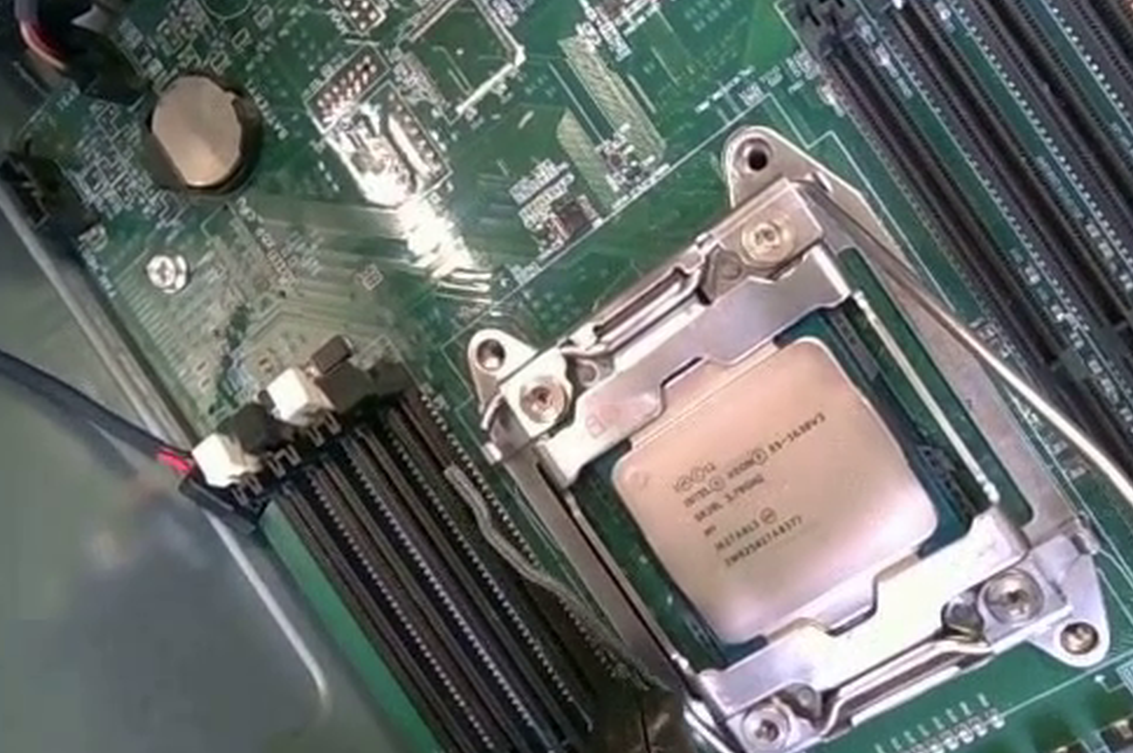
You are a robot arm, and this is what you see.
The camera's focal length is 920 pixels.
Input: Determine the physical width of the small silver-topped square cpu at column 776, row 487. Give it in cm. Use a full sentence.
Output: The width across the small silver-topped square cpu at column 776, row 487 works out to 4.3 cm.
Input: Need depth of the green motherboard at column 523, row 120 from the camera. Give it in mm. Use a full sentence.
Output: From the viewpoint of this photo, the green motherboard at column 523, row 120 is 160 mm away.
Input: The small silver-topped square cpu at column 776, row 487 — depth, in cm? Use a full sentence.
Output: In this image, the depth of the small silver-topped square cpu at column 776, row 487 is roughly 15.2 cm.
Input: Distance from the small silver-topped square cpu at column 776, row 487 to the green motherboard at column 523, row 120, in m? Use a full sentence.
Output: Measured point to point, the green motherboard at column 523, row 120 and the small silver-topped square cpu at column 776, row 487 are 0.077 m apart.
